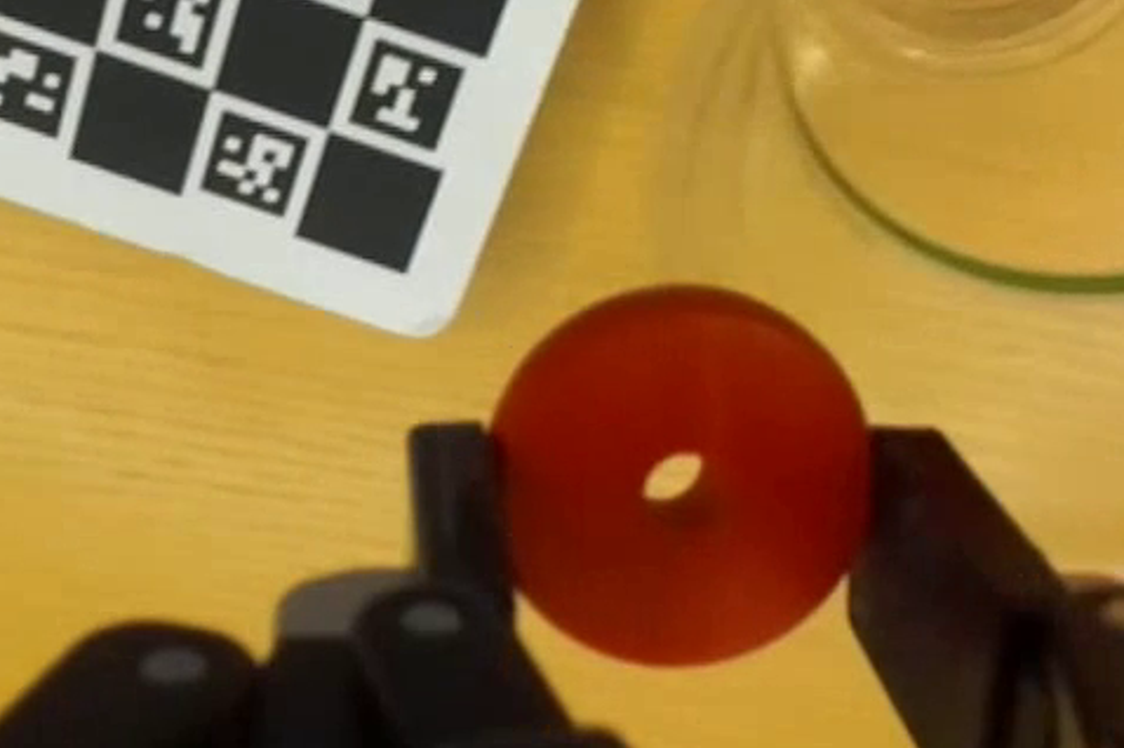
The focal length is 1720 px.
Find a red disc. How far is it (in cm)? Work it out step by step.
Location: (680, 412)
Edges: (659, 291), (714, 661)
Size in pixels = √((714 − 659)² + (661 − 291)²) = 374 px
Physical size ≈ 3.6 cm
Depth = focal length × physical size ÷ size in pixels = 1720 × 3.6 ÷ 374 = 16.6 cm
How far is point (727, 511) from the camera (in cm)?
16.2
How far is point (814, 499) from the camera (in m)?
0.161
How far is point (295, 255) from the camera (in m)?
0.291
